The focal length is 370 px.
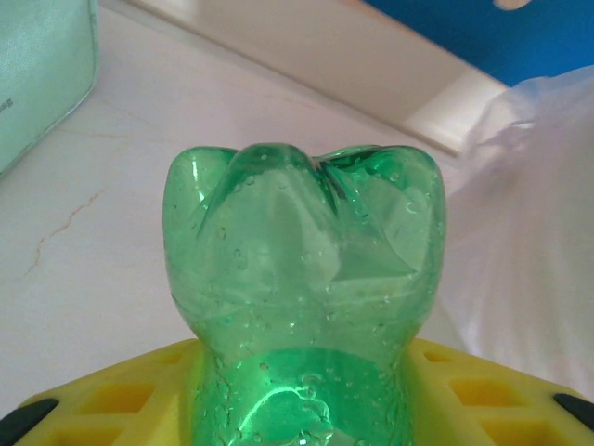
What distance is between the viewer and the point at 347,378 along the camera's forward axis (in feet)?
0.24

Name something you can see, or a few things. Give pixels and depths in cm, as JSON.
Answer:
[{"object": "green bottle", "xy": [303, 306], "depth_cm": 7.6}, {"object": "mint-green case", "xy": [37, 80], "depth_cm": 27.3}]

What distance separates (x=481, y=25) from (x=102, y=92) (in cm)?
42.6

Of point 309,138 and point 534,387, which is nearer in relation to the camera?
point 534,387

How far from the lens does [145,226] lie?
357 millimetres

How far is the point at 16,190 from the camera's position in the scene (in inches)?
12.64

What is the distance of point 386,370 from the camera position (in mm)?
76

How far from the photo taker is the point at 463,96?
504 mm

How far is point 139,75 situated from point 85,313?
0.26 meters

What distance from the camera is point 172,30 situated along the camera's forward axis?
452mm

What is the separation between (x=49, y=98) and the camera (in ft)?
0.99

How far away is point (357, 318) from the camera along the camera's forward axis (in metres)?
0.08

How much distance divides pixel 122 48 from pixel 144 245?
23.5cm

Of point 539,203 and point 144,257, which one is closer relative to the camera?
point 539,203

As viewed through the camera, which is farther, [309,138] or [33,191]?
[309,138]

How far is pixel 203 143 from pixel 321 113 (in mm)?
178

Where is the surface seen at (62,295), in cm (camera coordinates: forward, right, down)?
(31.0, -20.1, 6.3)

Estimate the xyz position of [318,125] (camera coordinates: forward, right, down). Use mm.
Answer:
(496, 29, -131)
